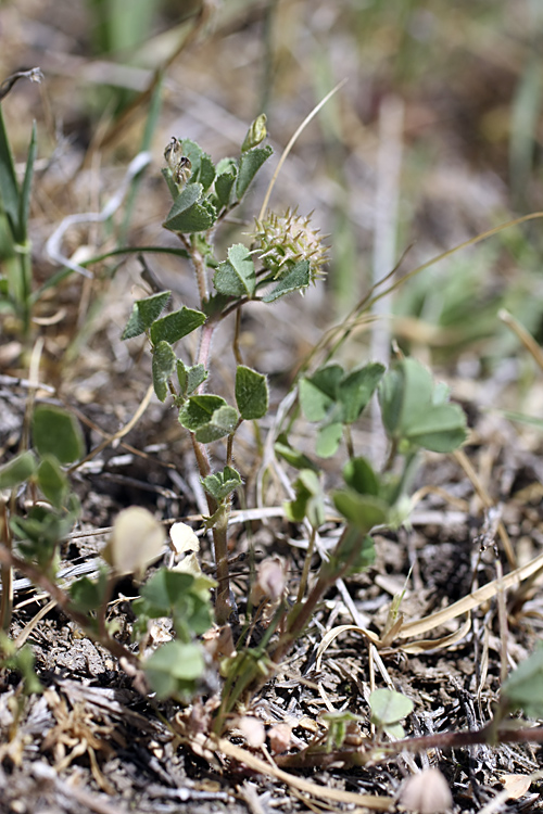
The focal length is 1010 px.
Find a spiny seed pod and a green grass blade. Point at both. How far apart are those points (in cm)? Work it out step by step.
Spiny seed pod: at (289, 243), depth ≈ 13.5 cm
Green grass blade: at (143, 148), depth ≈ 19.1 cm
Gap in the image plane ≈ 3.8 cm
Depth gap = 19.1 − 13.5 = 5.6 cm
Distance = √(gap in the image plane² + depth gap²) = √(3.8² + 5.6²) = 6.8 cm
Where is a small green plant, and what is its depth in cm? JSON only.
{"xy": [318, 391], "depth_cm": 12.4}
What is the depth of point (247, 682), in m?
0.13
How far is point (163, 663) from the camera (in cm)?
11.3
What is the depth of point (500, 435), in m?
0.21
